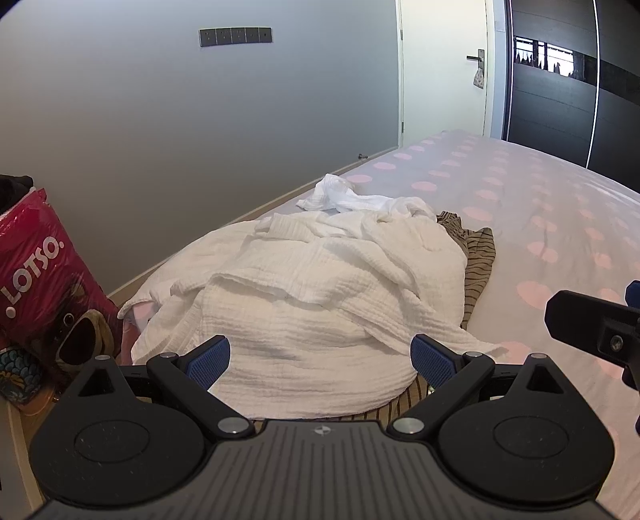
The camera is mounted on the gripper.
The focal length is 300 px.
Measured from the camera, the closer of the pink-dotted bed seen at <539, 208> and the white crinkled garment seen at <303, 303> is the white crinkled garment.
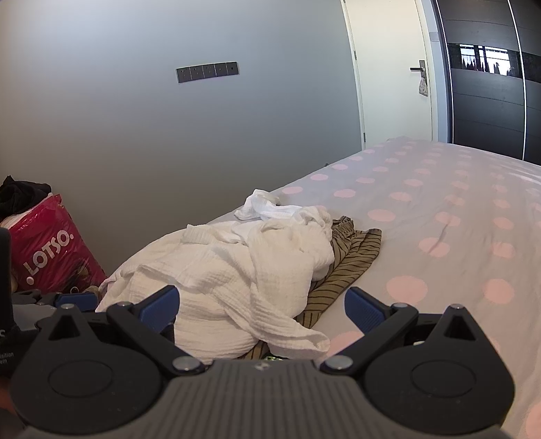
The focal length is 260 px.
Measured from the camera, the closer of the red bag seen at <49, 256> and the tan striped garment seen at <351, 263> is the tan striped garment.
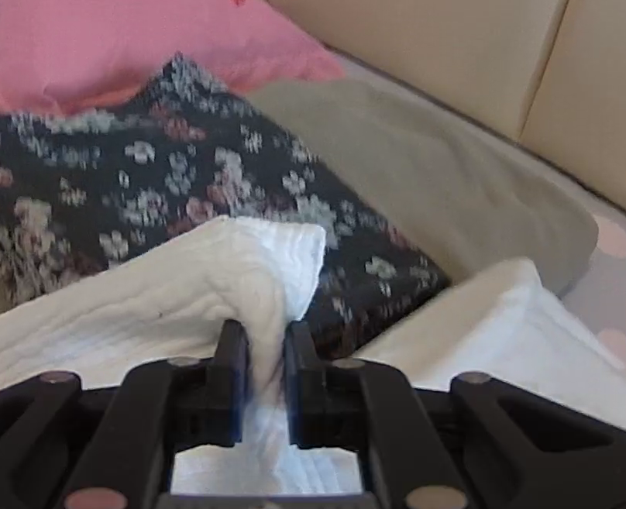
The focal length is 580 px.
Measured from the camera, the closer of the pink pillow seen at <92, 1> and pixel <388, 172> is pixel <388, 172>.
